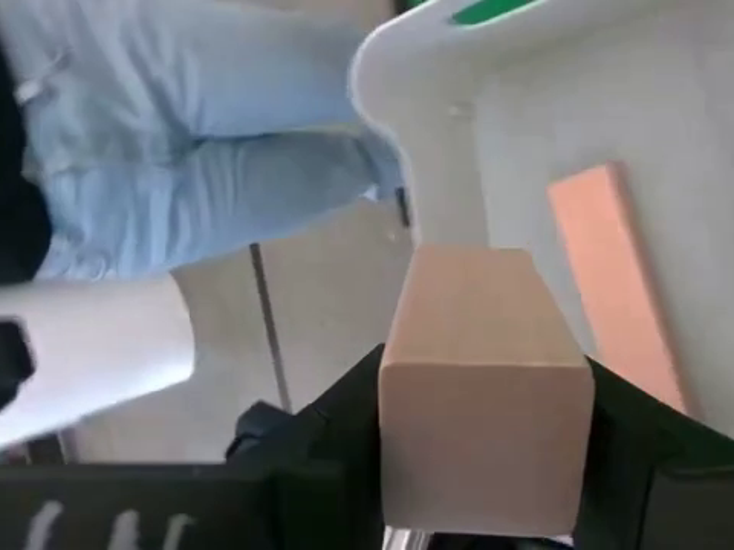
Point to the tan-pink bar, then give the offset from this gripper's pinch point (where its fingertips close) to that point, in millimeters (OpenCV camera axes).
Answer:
(617, 283), offset (96, -15, 114)

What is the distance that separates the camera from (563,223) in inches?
9.17

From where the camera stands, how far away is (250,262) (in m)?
1.878

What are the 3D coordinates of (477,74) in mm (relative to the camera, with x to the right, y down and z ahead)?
(54, -98, 239)

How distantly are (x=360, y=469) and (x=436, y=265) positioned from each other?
0.064m

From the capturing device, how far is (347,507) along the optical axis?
0.061 metres

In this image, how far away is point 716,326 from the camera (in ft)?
0.653

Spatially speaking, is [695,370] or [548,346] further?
[695,370]

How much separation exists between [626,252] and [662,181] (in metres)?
0.035

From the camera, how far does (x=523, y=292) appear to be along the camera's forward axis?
10.0 cm

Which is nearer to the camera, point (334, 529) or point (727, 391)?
point (334, 529)

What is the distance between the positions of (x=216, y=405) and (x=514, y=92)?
229.3 cm

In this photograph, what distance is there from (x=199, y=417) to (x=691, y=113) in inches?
100.84

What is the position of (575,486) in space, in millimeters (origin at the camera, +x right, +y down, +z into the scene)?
(31, 32, 71)

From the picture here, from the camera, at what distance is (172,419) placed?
2.709m

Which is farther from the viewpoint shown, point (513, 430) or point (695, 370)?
point (695, 370)

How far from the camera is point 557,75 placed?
229 mm

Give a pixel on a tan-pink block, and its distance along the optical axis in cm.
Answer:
[485,388], 6.9 cm

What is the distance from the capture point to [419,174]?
233 millimetres
